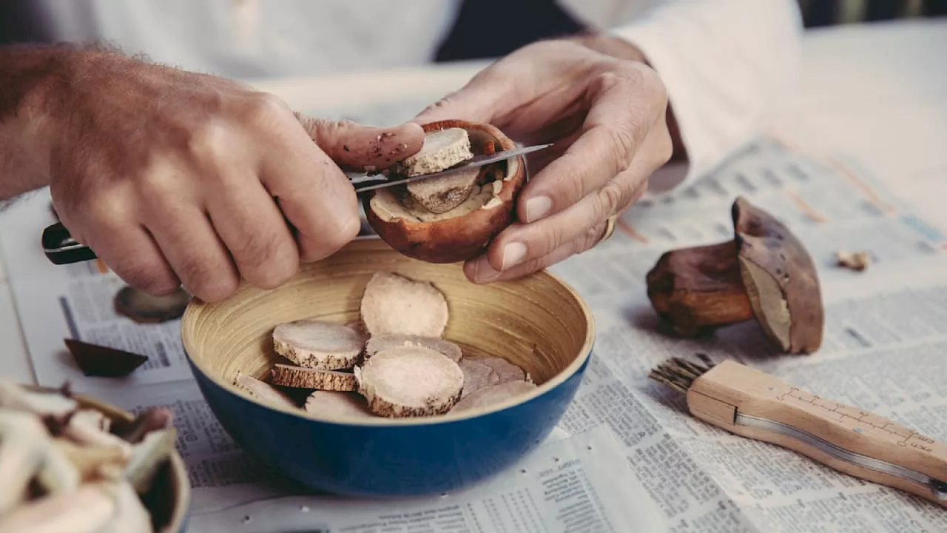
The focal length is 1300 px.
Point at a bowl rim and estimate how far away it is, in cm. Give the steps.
Pixel: (410, 420)
Edges: (200, 371), (586, 360)
Size in pixels = √((586 - 200)² + (371 - 360)²) = 386 px
Real size ≈ 13.8 cm
Distance from the camera = focal length · real size / size in pixels = 1300 · 13.8 / 386 = 46.5 cm
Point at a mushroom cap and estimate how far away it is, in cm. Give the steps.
Pixel: (446, 226)
Edges: (395, 249), (524, 159)
Size in pixels = √((524 - 395)² + (249 - 159)²) = 157 px
Real size ≈ 6.2 cm
Distance from the camera = focal length · real size / size in pixels = 1300 · 6.2 / 157 = 51.3 cm
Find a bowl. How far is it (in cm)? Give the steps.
Pixel: (379, 442)
Edges: (198, 380), (584, 368)
Size in pixels = √((584 - 198)² + (380 - 368)²) = 386 px
Real size ≈ 14.4 cm
Distance from the camera = focal length · real size / size in pixels = 1300 · 14.4 / 386 = 48.5 cm
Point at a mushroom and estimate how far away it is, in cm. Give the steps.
Pixel: (743, 283)
Edges: (646, 275), (819, 290)
Size in pixels = √((819 - 646)² + (290 - 275)²) = 174 px
Real size ≈ 8.0 cm
Distance from the camera = focal length · real size / size in pixels = 1300 · 8.0 / 174 = 59.8 cm
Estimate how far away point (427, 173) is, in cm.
50.8
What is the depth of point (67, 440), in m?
0.379
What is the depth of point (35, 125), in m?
0.530
